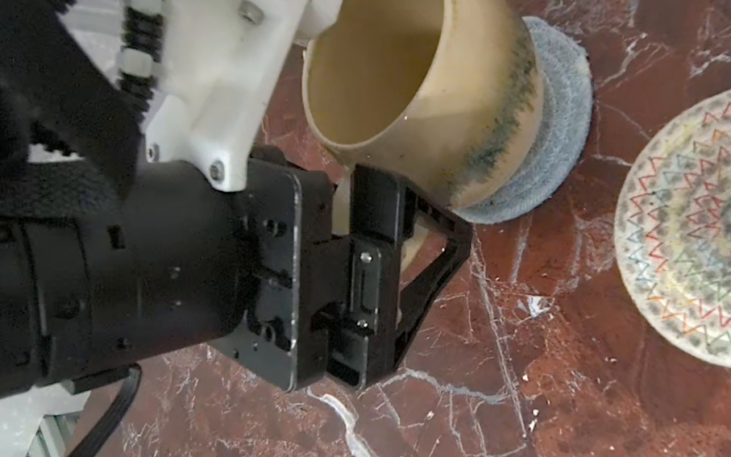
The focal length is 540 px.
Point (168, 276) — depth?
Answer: In this image, the depth of point (168, 276) is roughly 6.3 inches.
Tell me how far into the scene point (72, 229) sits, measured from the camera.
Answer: The camera's distance to point (72, 229) comes out to 5.8 inches.
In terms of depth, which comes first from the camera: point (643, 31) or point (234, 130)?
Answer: In the depth comparison of point (643, 31) and point (234, 130), the closer one is point (234, 130).
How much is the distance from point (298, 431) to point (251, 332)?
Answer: The distance of point (298, 431) from point (251, 332) is about 7.2 inches.
